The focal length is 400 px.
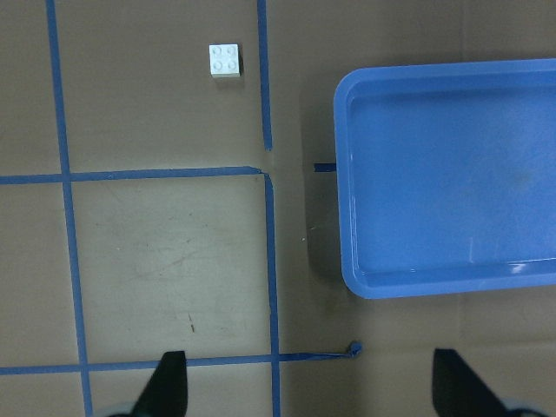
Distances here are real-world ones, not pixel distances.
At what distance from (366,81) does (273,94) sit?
0.109 metres

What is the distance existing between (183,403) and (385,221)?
0.401m

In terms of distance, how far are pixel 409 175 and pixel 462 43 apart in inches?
6.64

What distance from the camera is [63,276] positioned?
0.494 m

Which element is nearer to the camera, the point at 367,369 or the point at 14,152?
the point at 14,152

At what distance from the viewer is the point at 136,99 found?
18.65 inches

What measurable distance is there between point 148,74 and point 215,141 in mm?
109

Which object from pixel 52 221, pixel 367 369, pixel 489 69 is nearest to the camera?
pixel 489 69

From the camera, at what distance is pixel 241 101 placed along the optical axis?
0.479 m

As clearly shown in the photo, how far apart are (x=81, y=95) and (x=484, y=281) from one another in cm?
52.9

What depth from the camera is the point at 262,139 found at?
48.5 cm

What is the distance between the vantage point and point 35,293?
19.48 inches

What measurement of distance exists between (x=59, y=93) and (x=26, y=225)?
6.41 inches

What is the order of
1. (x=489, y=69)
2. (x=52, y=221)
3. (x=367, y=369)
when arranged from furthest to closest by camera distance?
(x=367, y=369), (x=52, y=221), (x=489, y=69)

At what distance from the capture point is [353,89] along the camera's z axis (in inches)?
17.99

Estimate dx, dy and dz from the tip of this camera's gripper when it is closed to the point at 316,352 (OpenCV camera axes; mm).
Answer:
(34, 126, 359)

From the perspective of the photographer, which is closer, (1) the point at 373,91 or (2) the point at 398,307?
(1) the point at 373,91

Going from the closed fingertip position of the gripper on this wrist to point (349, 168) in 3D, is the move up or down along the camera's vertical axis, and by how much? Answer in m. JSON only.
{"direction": "up", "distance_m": 0.108}

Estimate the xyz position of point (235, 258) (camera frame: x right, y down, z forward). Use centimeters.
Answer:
(-5.5, 6.0, 50.0)

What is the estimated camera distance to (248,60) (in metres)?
0.474

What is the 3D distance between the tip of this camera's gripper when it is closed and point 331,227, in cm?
34.6

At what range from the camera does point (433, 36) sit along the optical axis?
1.574 ft

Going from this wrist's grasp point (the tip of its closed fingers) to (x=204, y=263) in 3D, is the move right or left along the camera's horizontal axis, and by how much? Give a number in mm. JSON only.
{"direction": "left", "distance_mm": 106}

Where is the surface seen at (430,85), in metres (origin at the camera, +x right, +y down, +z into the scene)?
(0.176, -0.146, 0.472)

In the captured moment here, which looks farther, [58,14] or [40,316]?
[40,316]

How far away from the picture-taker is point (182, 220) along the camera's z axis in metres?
0.492

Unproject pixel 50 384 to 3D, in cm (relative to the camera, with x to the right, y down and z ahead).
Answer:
(-29.1, 22.1, 50.9)
